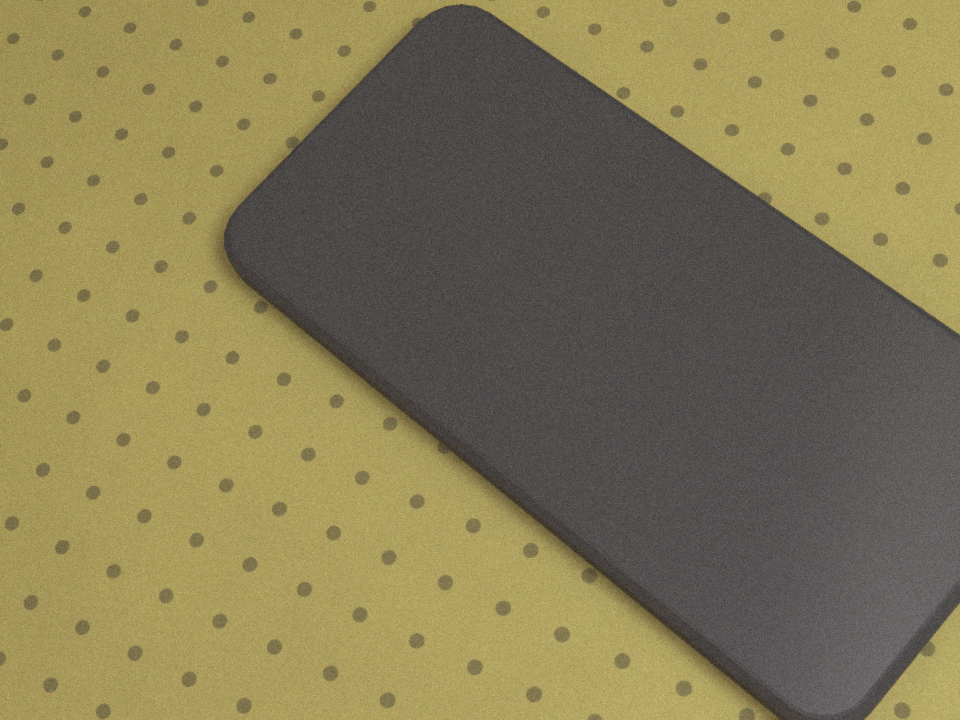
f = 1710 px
For this photo, is pixel column 799, row 594 or pixel column 123, row 309 closer to the camera?
Answer:
Pixel column 799, row 594 is closer to the camera.
Give me the range from the camera to pixel column 522, row 497.
Answer:
Roughly 289 millimetres from the viewpoint.
Looking at this photo, what's the depth of pixel column 632, row 71?
Answer:
The depth is 326 millimetres.
Work out how far pixel column 735, row 230 is from the camera's viewpoint.
Answer:
302 millimetres, roughly.
Say whether pixel column 869, row 402 is located less than 200 millimetres from the camera that shot this. Return a boolean.
Answer:
false
what is distance of pixel column 612, row 225 to the camera
Answer:
I'd estimate 305 millimetres.
